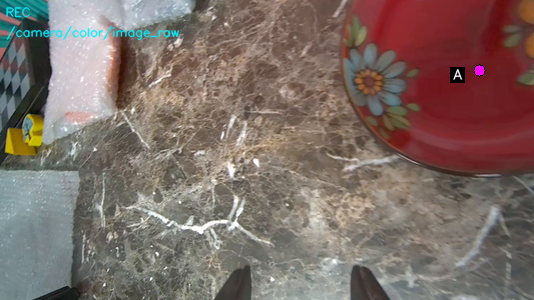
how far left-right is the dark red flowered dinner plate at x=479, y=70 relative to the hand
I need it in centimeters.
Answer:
It comes to 11.4 cm to the right.
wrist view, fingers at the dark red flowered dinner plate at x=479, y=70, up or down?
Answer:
Move up in the image.
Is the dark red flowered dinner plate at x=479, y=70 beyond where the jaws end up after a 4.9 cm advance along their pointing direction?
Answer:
Yep.
